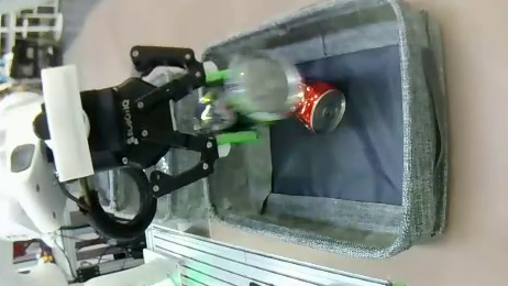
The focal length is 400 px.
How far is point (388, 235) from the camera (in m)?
0.384
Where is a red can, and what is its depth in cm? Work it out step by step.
Pixel: (320, 111)
Endpoints: (314, 132), (327, 84)
Size in the image = √((327 − 314)² + (132 − 84)²) = 50 px
Actual size ≈ 5.2 cm
Depth = focal length × actual size ÷ size in the image = 400 × 5.2 ÷ 50 = 41.6 cm
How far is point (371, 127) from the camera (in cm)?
40.1
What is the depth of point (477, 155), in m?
0.323
